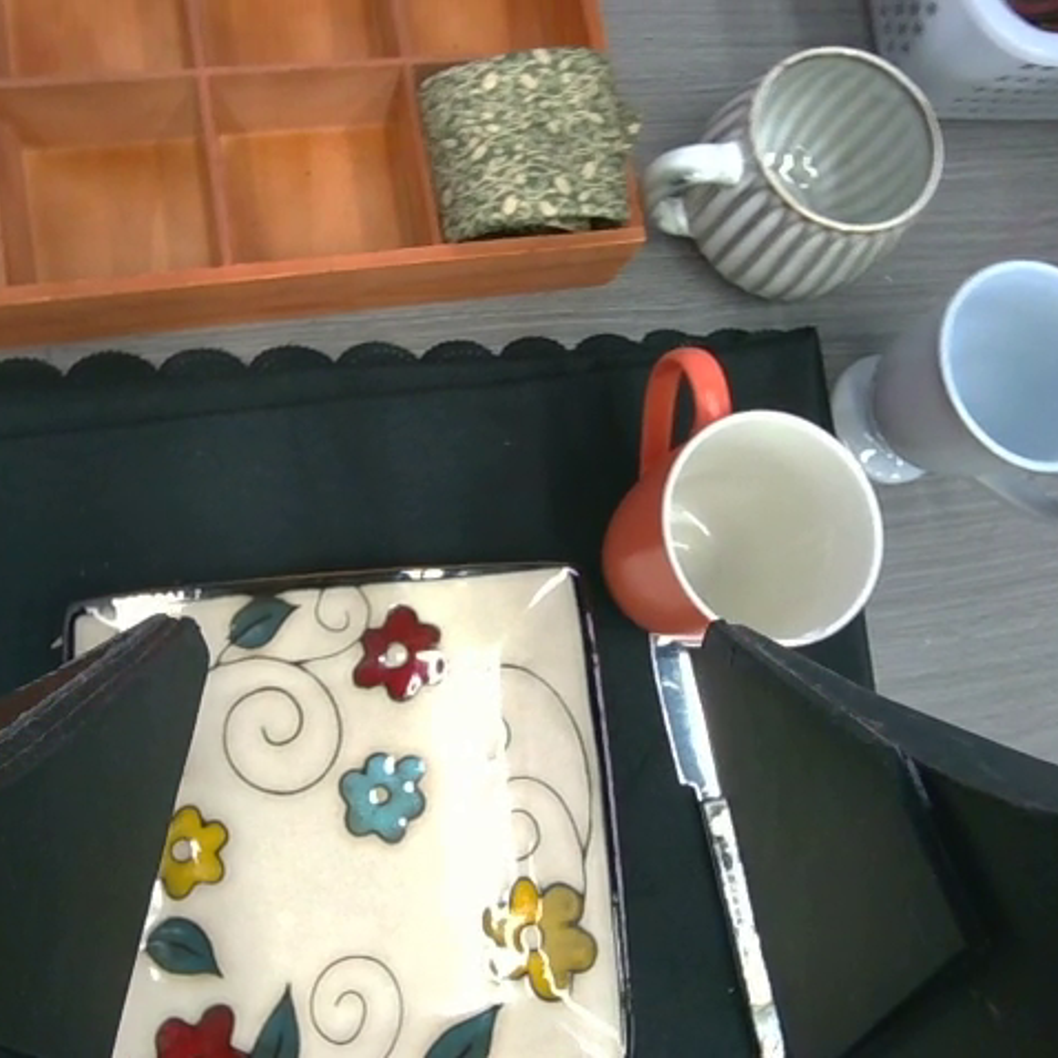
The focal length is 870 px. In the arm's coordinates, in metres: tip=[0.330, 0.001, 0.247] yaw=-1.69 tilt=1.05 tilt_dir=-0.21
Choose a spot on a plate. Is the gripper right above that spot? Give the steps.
Plate: pixel (315, 662)
Going straight down, the gripper lands at: (375, 661)
Offset right in the image ≈ -0.024 m
Offset up in the image ≈ -0.001 m
Image right, in the arm's axes = (cos(yaw), sin(yaw)) = (cos(-1.69), sin(-1.69)) = (-0.119, -0.993)
Image up, in the arm's axes = (-sin(yaw), cos(yaw)) = (0.993, -0.119)
Move = offset right × image right + offset up × image up = -0.024 × (-0.119, -0.993) + (-0.001) × (0.993, -0.119) = (0.002, 0.024) m
New position = tip + move = (0.330, 0.001) + (0.002, 0.024) = (0.332, 0.025) m
Distance to move = √(0.002² + 0.024²) = 0.024 m
Lined up (within 0.02 m)? 0.024 ≥ 0.02, so no
